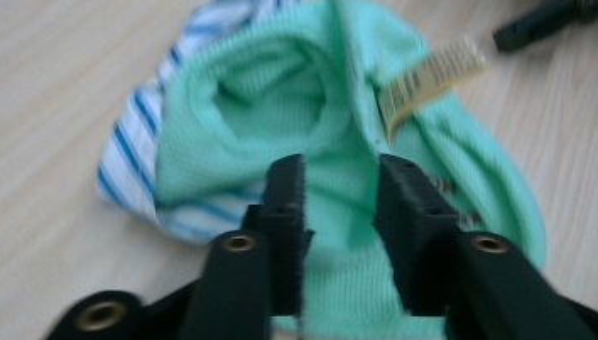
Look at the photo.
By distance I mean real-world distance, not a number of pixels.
Measure the straight-line distance from the spot at [76, 12] to the spot at [212, 114].
=> 12.5 centimeters.
depth from camera for the spot at [382, 222]
=> 9.7 centimeters.
Distance of the spot at [323, 114] from the lens?
=> 17.4 centimeters.
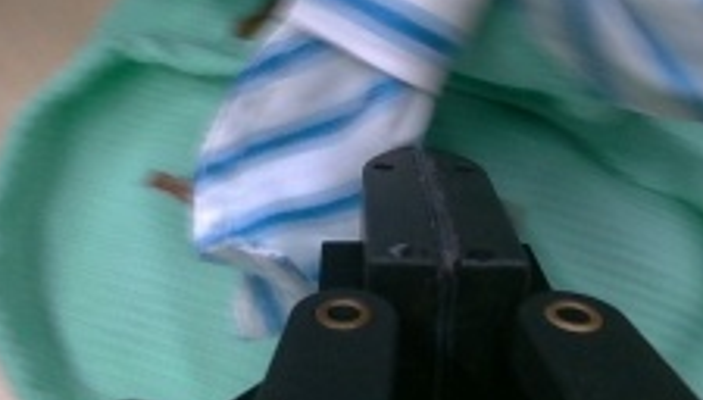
Measure the straight-line distance from the spot at [373, 98] to the spot at [392, 20].
=> 1.1 centimeters.
depth from camera for the spot at [492, 276]
=> 7.1 centimeters.
Distance of the spot at [335, 357] from the lens?
=> 6.3 centimeters.
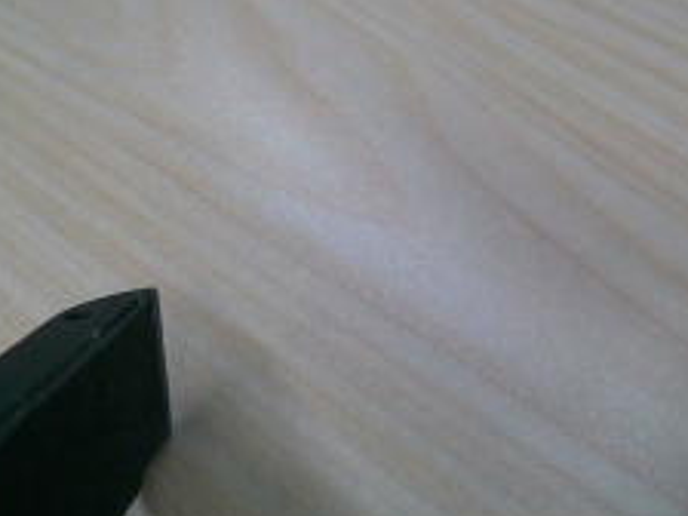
Measure the straight-line distance from the spot at [287, 59] to the spot at [87, 425].
=> 8.6 centimeters.
depth from camera for the spot at [87, 425]
=> 6.8 centimeters.
Distance of the spot at [373, 351] from the lens?
=> 10.3 centimeters.
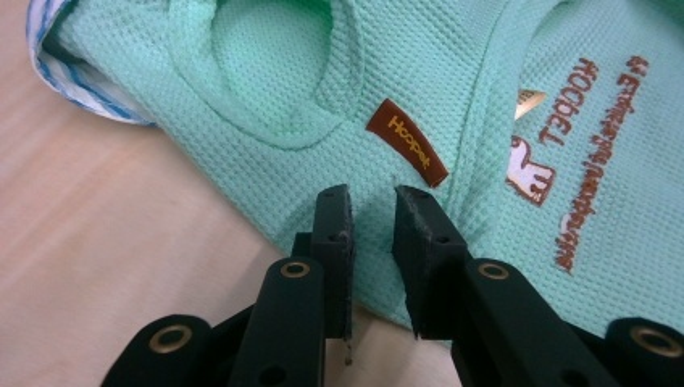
Measure the straight-line distance from the spot at [452, 120] to the spot at [454, 320].
=> 6.2 centimeters.
depth from camera for the spot at [449, 357]
=> 10.5 centimeters.
Distance of the spot at [452, 120] from the lens?
=> 10.9 centimeters.
